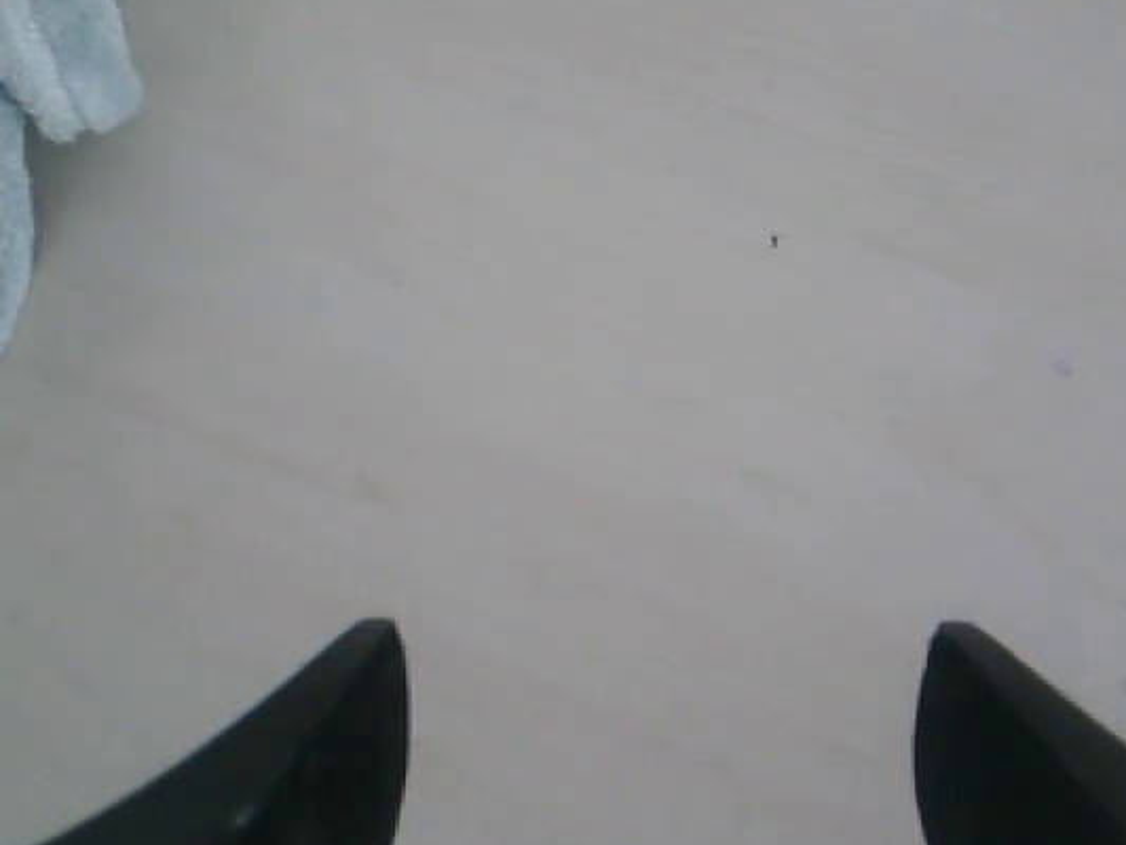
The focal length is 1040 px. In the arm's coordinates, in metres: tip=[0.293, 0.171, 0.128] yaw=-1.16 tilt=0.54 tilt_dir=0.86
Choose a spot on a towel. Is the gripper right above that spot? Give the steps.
Towel: pixel (55, 53)
Spot straight below the gripper: (801, 625)
Offset right in the picture ≈ -0.192 m
Offset up in the picture ≈ 0.146 m
Picture right, in the arm's axes = (cos(yaw), sin(yaw)) = (cos(-1.16), sin(-1.16)) = (0.399, -0.917)
Picture up, in the arm's axes = (-sin(yaw), cos(yaw)) = (0.917, 0.399)
Move = offset right × picture right + offset up × picture up = -0.192 × (0.399, -0.917) + 0.146 × (0.917, 0.399) = (0.057, 0.234) m
Target = tip + move = (0.293, 0.171) + (0.057, 0.234) = (0.350, 0.405) m
Length of the move = √(0.057² + 0.234²) = 0.241 m
Lined up (within 0.02 m)? 0.241 ≥ 0.02, so no
